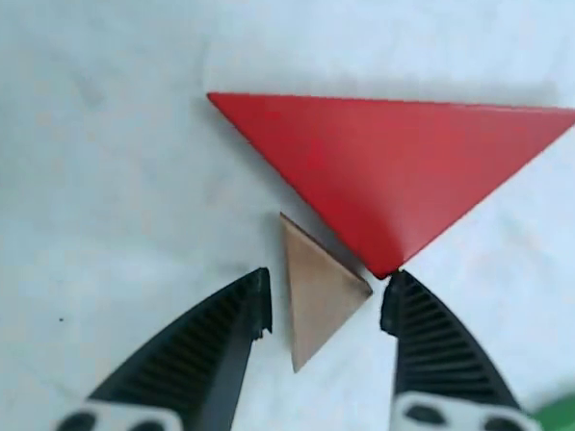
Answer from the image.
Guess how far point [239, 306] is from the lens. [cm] Point [239, 306] sits about 11.0 cm away.
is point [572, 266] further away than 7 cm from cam yep
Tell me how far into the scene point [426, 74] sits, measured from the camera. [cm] Roughly 12.2 cm.
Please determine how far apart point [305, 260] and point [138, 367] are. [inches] Around 2.1 in.
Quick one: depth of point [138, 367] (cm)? Maybe 9.0 cm.
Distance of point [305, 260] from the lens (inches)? Looks like 4.9 in.
